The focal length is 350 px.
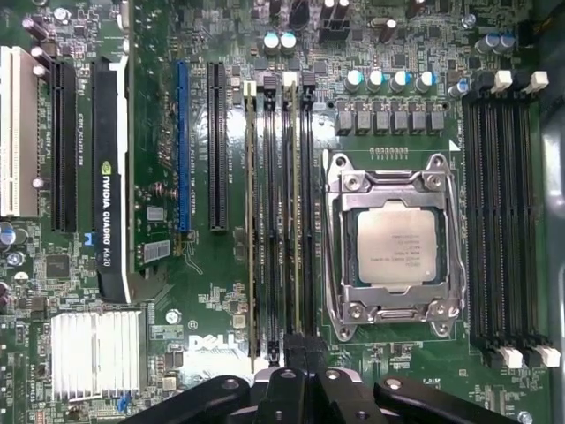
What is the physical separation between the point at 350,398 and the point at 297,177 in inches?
4.79

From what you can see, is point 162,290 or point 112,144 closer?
point 112,144

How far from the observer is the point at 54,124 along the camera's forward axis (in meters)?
0.182

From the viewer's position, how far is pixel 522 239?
7.74 inches

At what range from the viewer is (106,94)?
12.2 cm

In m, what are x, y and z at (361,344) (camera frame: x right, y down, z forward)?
(0.044, 0.070, 0.193)

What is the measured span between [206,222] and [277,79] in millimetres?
88

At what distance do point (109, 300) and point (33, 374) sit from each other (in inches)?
4.23

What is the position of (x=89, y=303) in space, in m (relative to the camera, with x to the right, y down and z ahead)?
(-0.103, 0.046, 0.186)

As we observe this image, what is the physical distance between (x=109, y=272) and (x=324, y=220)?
112 millimetres

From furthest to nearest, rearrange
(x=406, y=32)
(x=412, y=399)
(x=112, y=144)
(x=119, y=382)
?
1. (x=406, y=32)
2. (x=119, y=382)
3. (x=112, y=144)
4. (x=412, y=399)

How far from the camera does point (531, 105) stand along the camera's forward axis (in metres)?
0.202

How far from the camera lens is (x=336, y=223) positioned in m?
0.191

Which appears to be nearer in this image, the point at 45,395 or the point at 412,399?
the point at 412,399

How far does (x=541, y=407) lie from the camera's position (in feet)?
0.646

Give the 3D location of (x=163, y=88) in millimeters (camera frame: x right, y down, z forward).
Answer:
(-52, -57, 154)

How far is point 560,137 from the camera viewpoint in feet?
0.642

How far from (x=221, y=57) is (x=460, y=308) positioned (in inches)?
7.56

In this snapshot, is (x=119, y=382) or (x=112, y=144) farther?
(x=119, y=382)

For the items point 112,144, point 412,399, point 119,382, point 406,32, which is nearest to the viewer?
point 412,399

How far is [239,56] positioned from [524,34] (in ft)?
0.549

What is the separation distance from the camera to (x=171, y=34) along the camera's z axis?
0.170 m

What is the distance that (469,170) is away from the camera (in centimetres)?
19.6
